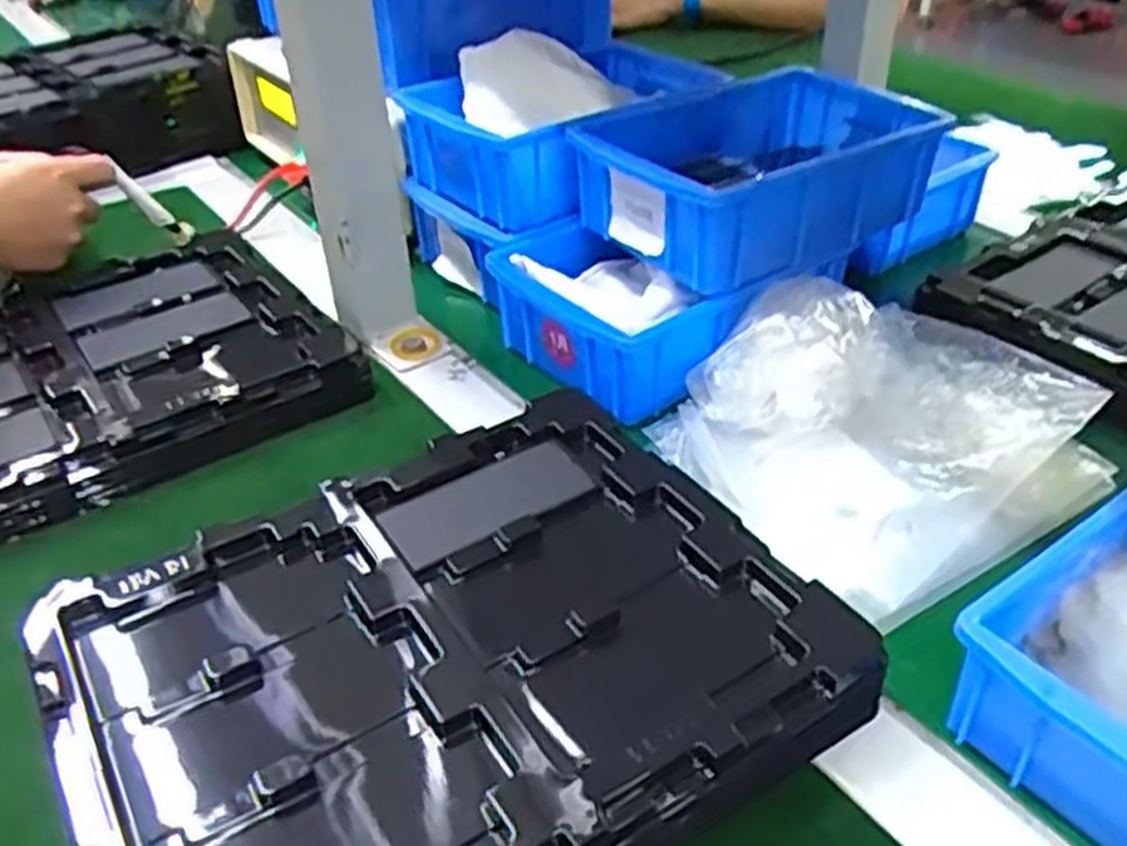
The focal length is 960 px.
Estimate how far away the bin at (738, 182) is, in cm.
57.9
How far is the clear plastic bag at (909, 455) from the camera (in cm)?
50.2
